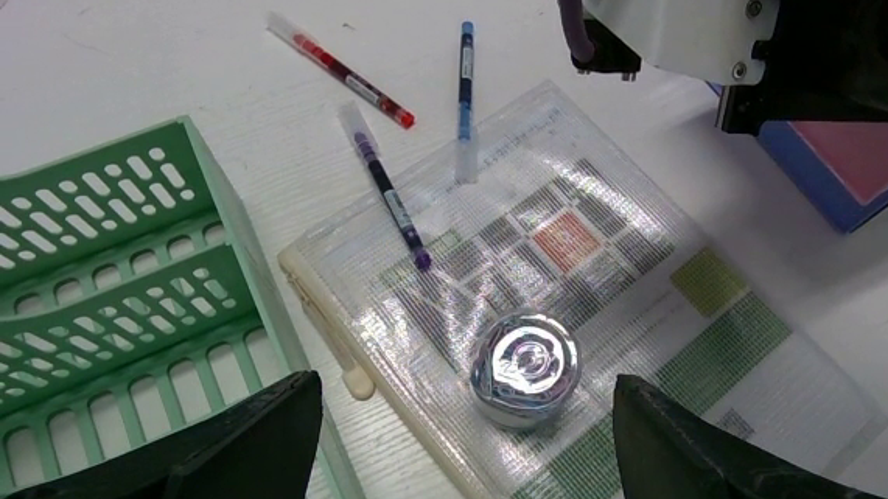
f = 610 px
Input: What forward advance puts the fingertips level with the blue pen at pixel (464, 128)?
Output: 29.2 cm
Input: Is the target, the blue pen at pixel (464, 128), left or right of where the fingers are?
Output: Left
